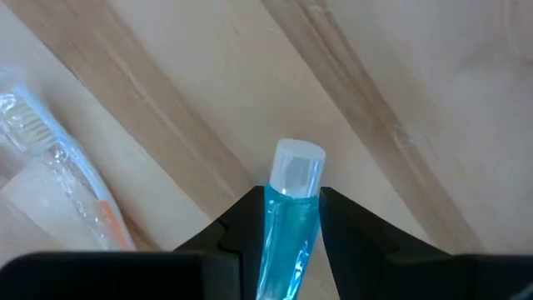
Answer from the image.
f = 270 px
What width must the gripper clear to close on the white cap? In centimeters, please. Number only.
2.3
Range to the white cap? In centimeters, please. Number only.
12.4
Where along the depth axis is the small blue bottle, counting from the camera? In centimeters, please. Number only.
12.7
